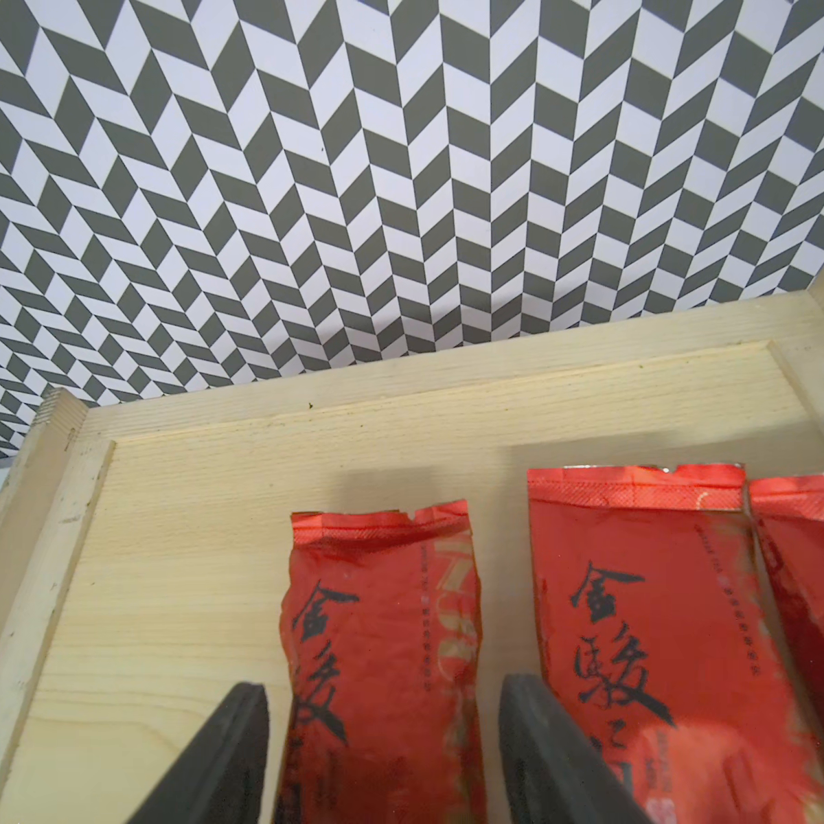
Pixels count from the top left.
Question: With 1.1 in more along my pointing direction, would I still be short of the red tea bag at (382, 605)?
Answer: No.

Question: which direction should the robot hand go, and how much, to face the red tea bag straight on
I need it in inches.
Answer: Right: 0.3 in, up: 0.4 in.

